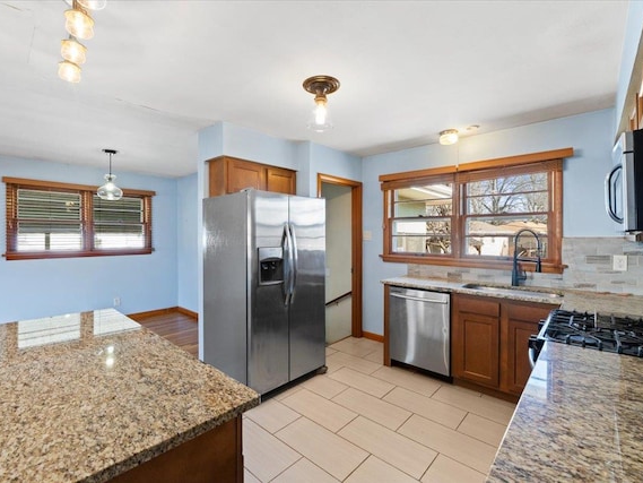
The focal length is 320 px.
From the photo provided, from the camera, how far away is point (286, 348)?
2777mm

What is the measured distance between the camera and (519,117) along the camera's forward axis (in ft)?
9.14

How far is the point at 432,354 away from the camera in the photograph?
2964 millimetres

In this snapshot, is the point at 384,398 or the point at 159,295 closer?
the point at 384,398

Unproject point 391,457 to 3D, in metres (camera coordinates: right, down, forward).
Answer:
(0.43, 1.33, 1.96)

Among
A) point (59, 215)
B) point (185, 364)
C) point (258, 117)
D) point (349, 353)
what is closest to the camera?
point (185, 364)

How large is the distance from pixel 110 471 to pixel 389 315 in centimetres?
283

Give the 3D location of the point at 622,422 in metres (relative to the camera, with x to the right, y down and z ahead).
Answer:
(0.72, 0.43, 0.78)

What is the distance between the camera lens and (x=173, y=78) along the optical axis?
2064 mm

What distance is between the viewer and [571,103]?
2515mm

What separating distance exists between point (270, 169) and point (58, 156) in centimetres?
299

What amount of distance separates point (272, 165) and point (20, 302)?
12.5 ft

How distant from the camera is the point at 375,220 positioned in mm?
4041

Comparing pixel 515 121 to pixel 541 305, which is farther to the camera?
pixel 515 121

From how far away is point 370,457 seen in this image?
6.45 feet

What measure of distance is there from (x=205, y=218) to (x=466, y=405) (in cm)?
271

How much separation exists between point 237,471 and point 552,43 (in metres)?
2.45

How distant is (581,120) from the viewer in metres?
2.72

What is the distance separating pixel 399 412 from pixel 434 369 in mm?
684

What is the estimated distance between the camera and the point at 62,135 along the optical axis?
10.4ft

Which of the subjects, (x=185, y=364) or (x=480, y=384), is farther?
(x=480, y=384)

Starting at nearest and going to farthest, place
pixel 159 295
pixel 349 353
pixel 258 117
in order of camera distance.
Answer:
pixel 258 117
pixel 349 353
pixel 159 295

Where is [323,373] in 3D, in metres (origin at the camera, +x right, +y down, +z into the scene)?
(0.02, 1.30, 3.12)
